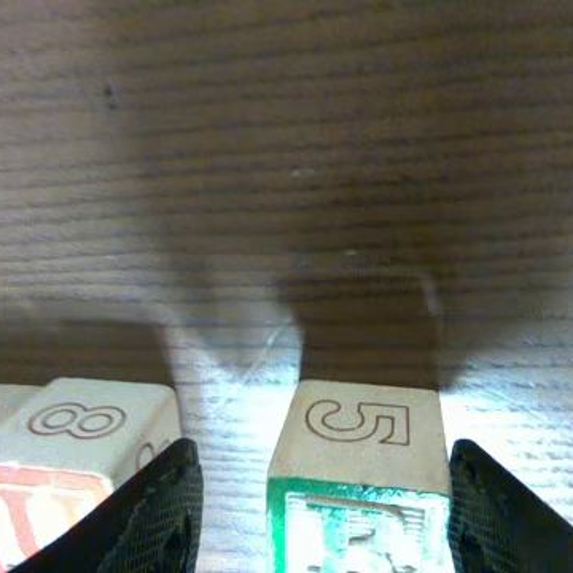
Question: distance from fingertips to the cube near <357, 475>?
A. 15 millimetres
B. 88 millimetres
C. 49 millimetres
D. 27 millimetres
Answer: A

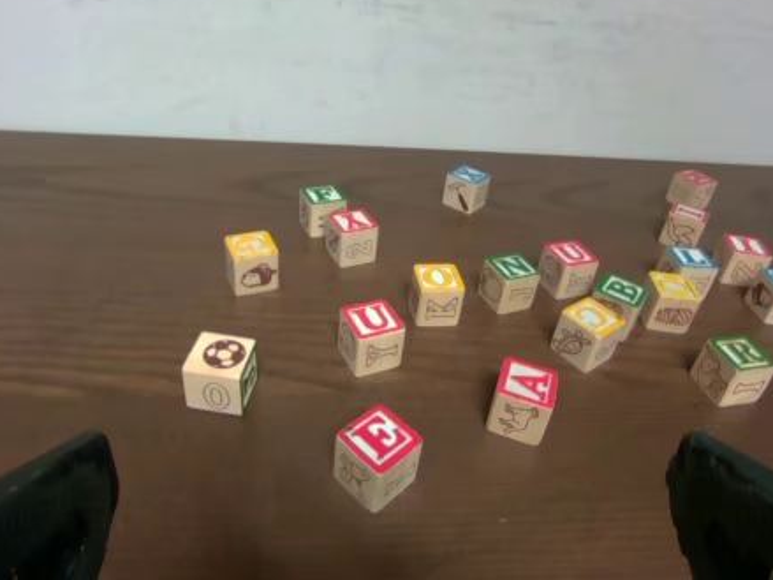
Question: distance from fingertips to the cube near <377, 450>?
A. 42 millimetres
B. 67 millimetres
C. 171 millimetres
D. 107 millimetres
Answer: C

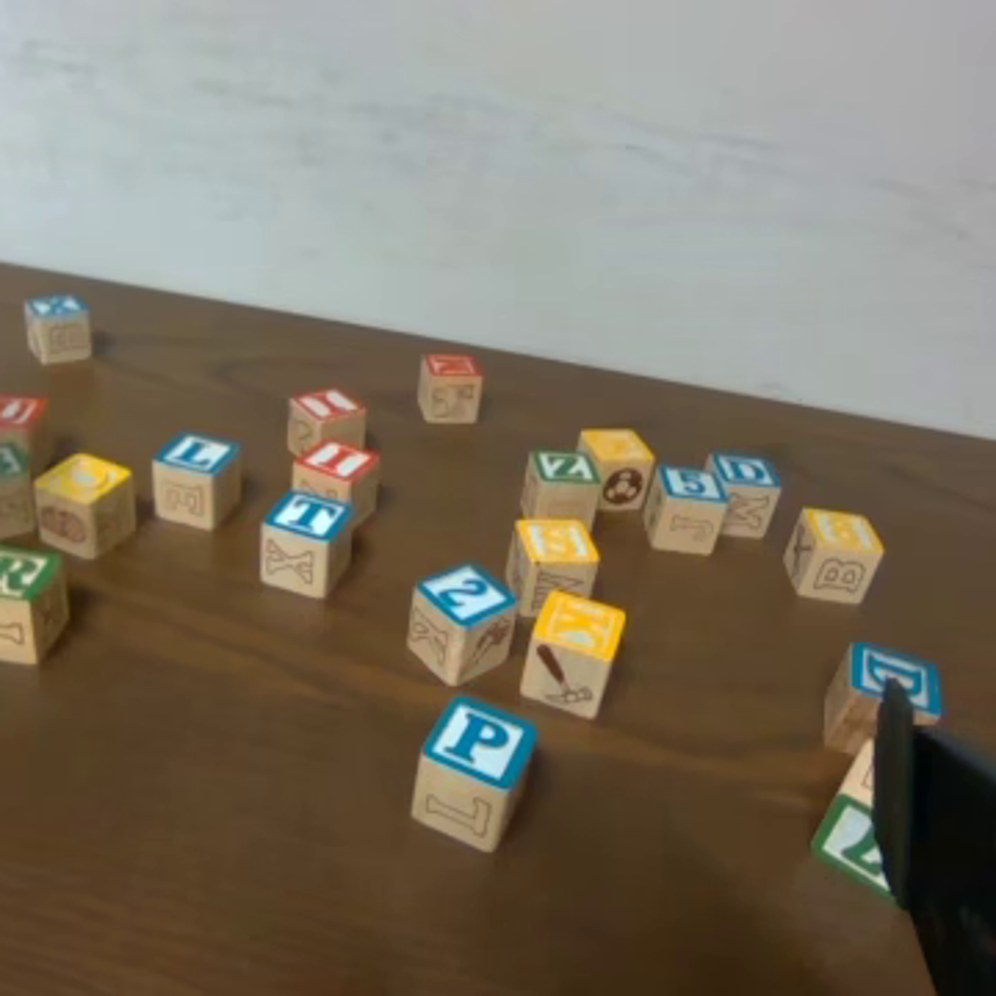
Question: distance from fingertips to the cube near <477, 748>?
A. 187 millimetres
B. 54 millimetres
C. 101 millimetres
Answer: A

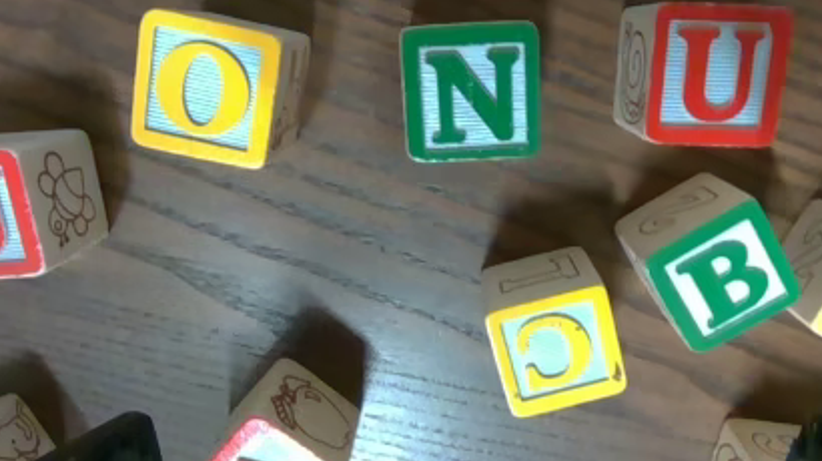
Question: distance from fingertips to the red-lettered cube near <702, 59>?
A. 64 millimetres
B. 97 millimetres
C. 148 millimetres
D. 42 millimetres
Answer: B

